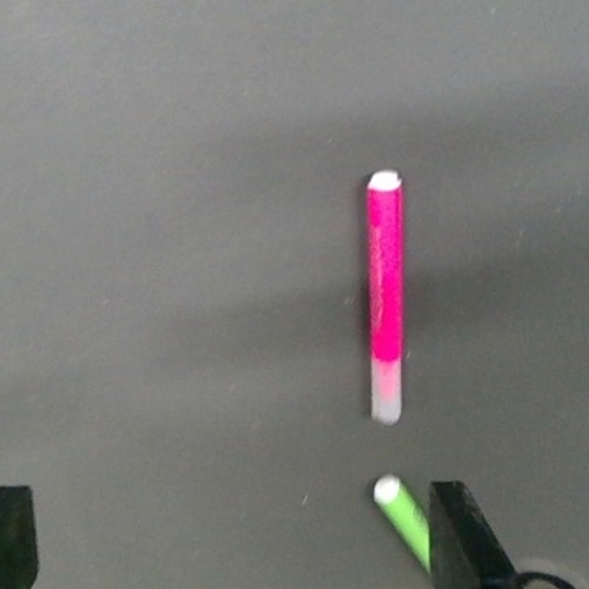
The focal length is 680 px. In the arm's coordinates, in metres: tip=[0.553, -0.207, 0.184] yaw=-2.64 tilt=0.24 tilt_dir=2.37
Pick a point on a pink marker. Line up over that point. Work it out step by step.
Pink marker: at (384, 192)
Spot straight below the gripper: (229, 282)
Error right in the image ≈ 0.075 m
Error up in the image ≈ 0.045 m
Image right, in the arm's axes = (cos(yaw), sin(yaw)) = (cos(-2.64), sin(-2.64)) = (-0.877, -0.481)
Image up, in the arm's axes = (-sin(yaw), cos(yaw)) = (0.481, -0.877)
Move = error right × image right + error up × image up = 0.075 × (-0.877, -0.481) + 0.045 × (0.481, -0.877) = (-0.044, -0.076) m
New position = tip + move = (0.553, -0.207) + (-0.044, -0.076) = (0.509, -0.283) m
Distance to move = √((-0.044)² + (-0.076)²) = 0.088 m
Lined up to begin with (within 0.02 m)? 0.088 ≥ 0.02, so no
